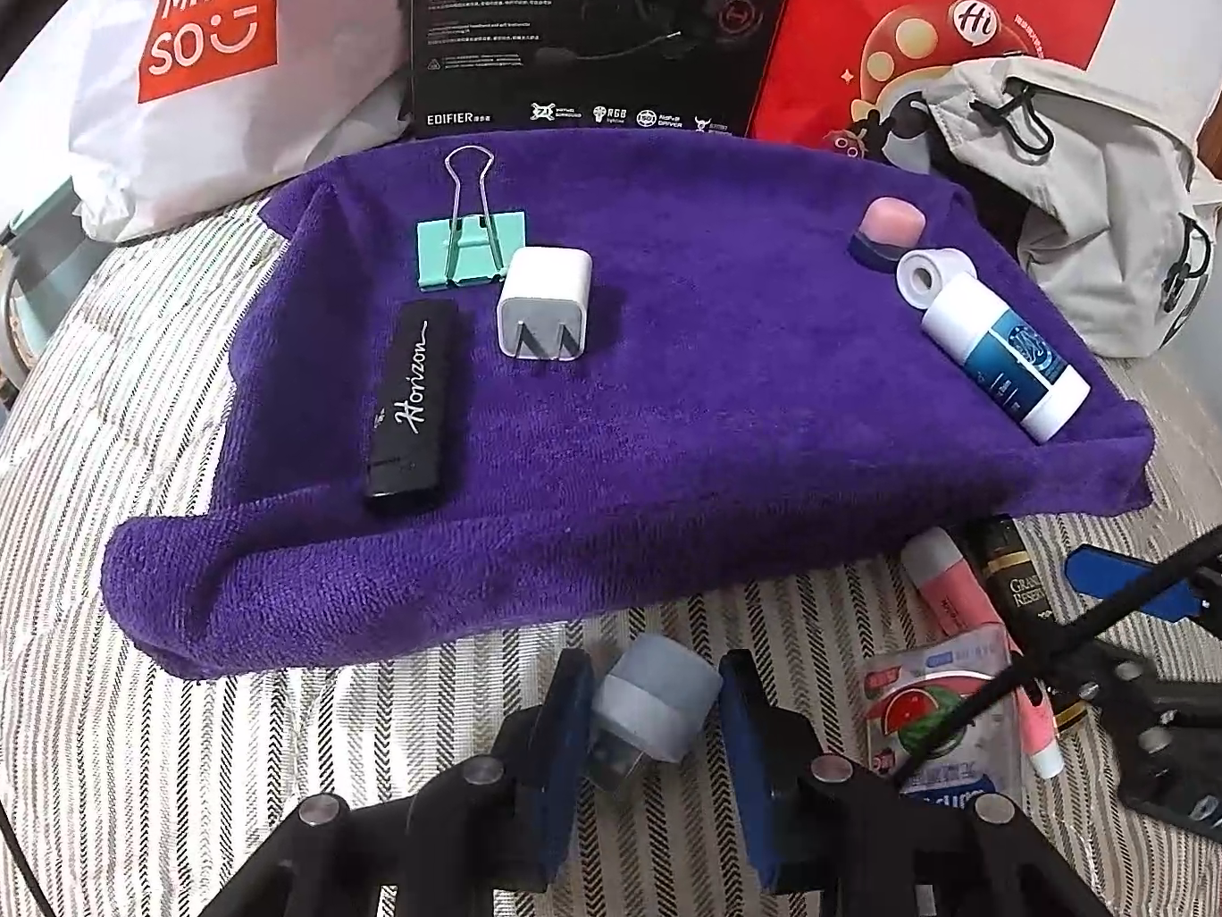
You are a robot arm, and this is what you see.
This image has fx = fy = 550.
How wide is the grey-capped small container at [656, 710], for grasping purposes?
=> about 2.3 centimeters
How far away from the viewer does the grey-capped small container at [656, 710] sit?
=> about 10.5 centimeters
